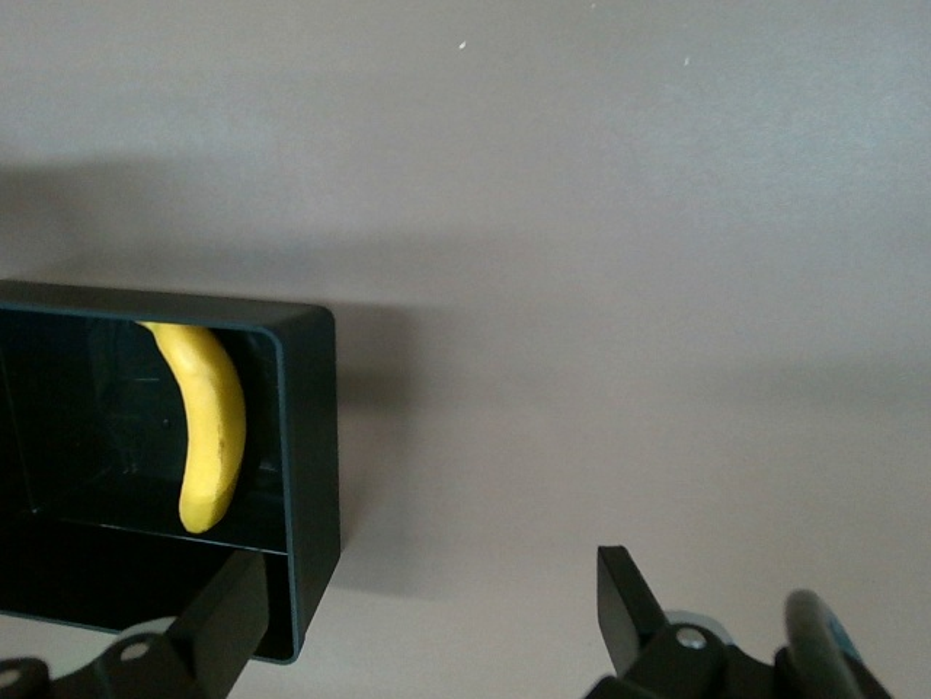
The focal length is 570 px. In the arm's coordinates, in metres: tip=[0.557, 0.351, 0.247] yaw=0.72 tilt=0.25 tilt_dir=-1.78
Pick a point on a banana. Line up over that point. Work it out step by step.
Banana: at (201, 367)
Going straight down, the gripper lands at: (519, 346)
Error right in the image ≈ -0.221 m
Error up in the image ≈ -0.012 m
Image right, in the arm's axes = (cos(yaw), sin(yaw)) = (cos(0.72), sin(0.72)) = (0.752, 0.659)
Image up, in the arm's axes = (-sin(yaw), cos(yaw)) = (-0.659, 0.752)
Move = error right · image right + error up · image up = -0.221 · (0.752, 0.659) + (-0.012) · (-0.659, 0.752) = (-0.158, -0.155) m
Target = tip + move = (0.557, 0.351) + (-0.158, -0.155) = (0.399, 0.196) m
Length of the move = √((-0.158)² + (-0.155)²) = 0.221 m
Lined up before the move (within 0.02 m)? 0.221 ≥ 0.02, so no
